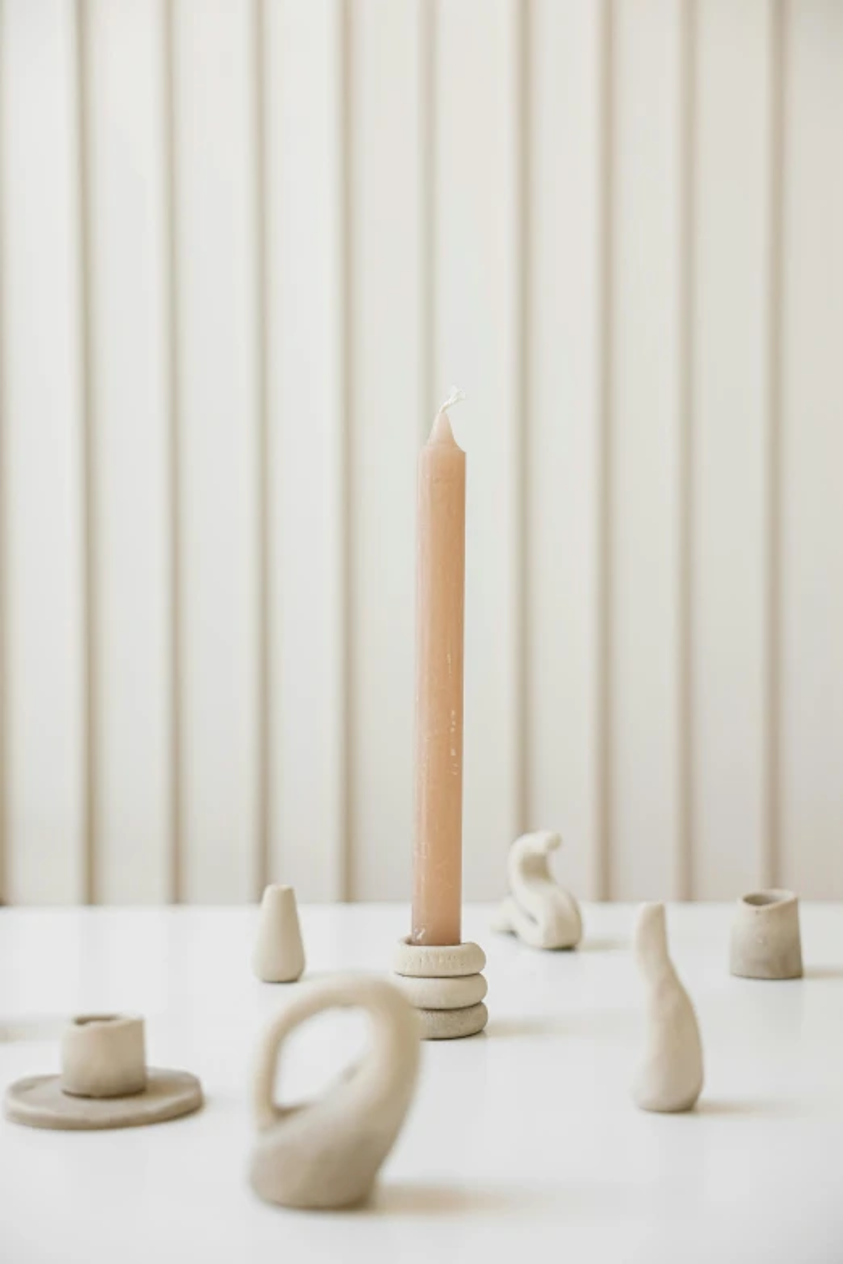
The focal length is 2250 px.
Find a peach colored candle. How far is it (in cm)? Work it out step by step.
Position in the image: (440, 688)
Opposite edges: (435, 940), (454, 393)
Size in the image = sqrt((454 - 435)^2 + (940 - 393)^2) = 547 px
True size ≈ 24.8 cm
Distance = focal length * true size / size in the image = 2250 * 24.8 / 547 = 102.0 cm
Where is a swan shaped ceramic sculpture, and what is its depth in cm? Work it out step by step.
Position in the image: (348, 1108)
Opposite edges: (294, 1206), (381, 980)
Size in the image = sqrt((381 - 294)^2 + (1206 - 980)^2) = 242 px
True size ≈ 8.6 cm
Distance = focal length * true size / size in the image = 2250 * 8.6 / 242 = 80.0 cm
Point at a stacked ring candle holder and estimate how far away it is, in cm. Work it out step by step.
Position in the image: (443, 987)
Opposite edges: (409, 938), (475, 1033)
Size in the image = sqrt((475 - 409)^2 + (1033 - 938)^2) = 116 px
True size ≈ 5.3 cm
Distance = focal length * true size / size in the image = 2250 * 5.3 / 116 = 102.8 cm
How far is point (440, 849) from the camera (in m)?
1.02
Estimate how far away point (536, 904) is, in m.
1.28
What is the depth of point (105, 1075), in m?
0.91
